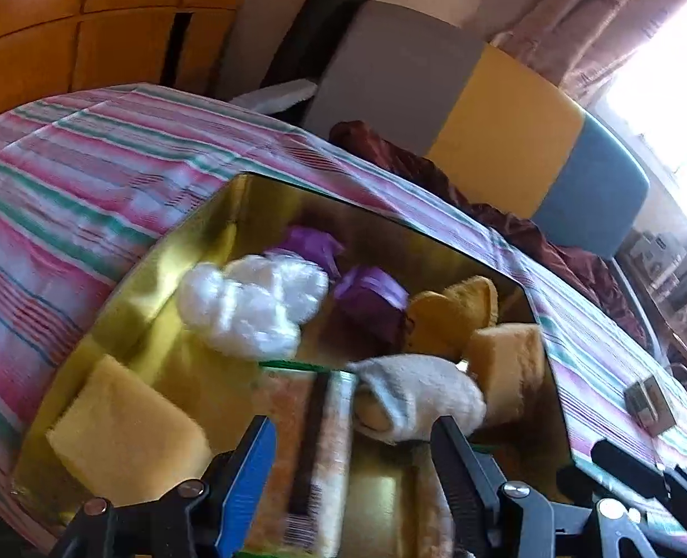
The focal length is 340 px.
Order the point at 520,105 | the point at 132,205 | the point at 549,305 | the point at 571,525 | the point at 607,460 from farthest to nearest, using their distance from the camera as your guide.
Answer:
the point at 520,105 → the point at 549,305 → the point at 132,205 → the point at 607,460 → the point at 571,525

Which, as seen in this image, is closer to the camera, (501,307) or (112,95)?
(501,307)

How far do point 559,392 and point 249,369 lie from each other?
0.691 ft

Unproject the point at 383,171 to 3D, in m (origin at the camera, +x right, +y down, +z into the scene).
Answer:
(0.059, -0.165, 0.501)

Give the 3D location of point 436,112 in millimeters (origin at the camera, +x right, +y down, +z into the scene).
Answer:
(260, -491, 884)

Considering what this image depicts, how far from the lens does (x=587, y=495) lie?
101 mm

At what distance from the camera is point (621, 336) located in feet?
1.619

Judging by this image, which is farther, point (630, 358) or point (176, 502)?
point (630, 358)

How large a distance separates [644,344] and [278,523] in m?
0.985

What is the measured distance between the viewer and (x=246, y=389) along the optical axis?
18.7 centimetres

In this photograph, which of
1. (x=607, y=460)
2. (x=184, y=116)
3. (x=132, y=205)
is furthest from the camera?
(x=184, y=116)

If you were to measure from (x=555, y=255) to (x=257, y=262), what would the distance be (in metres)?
0.531

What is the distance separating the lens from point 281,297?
0.209 m

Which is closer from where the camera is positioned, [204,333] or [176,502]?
[176,502]

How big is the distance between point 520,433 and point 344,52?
1.030 meters

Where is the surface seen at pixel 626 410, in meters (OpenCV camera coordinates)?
(0.401, 0.168, 0.332)

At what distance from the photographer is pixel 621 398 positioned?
347mm

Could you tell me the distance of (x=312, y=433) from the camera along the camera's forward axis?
0.143 m

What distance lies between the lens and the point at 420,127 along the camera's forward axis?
910mm

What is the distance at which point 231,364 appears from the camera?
194 millimetres

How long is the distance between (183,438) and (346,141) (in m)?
0.525

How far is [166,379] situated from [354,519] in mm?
132

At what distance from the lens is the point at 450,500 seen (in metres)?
0.078
